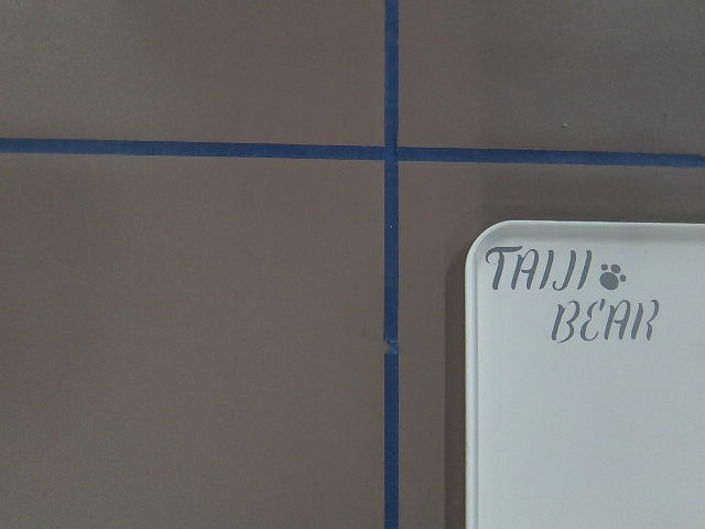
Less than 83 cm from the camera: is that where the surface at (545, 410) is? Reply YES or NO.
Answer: YES.
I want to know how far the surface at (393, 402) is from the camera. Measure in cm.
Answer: 35.7 cm.
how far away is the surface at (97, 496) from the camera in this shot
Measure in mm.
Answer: 341 mm.
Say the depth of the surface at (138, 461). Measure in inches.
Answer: 13.5 in.
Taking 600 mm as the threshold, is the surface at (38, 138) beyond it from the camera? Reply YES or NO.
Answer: NO.
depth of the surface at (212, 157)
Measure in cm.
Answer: 35.3 cm.
